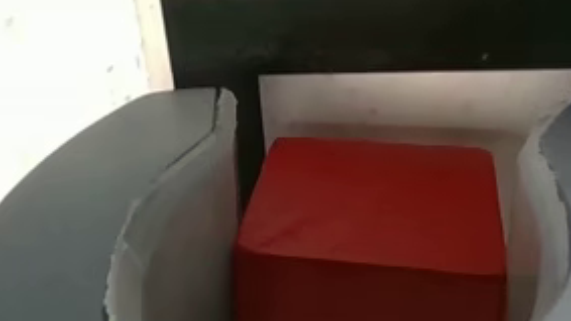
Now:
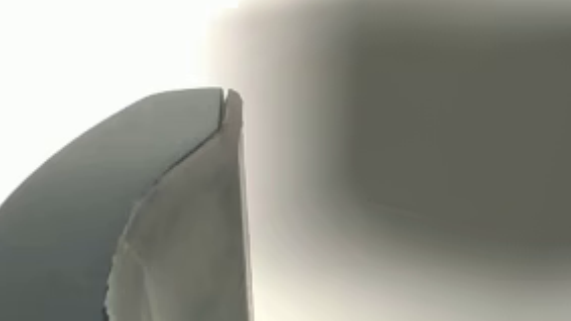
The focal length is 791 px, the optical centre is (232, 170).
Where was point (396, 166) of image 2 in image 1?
out of view
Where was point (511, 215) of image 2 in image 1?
out of view
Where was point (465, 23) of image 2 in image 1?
out of view
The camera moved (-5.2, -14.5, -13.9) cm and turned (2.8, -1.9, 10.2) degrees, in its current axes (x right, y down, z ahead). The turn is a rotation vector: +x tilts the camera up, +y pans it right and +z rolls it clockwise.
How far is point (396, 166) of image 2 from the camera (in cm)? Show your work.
Match in image 1: out of view, so can't triangulate
Depth by eye ≈ 22.1 cm
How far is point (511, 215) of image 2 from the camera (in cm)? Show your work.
Match in image 1: out of view, so can't triangulate
Depth by eye ≈ 22.5 cm
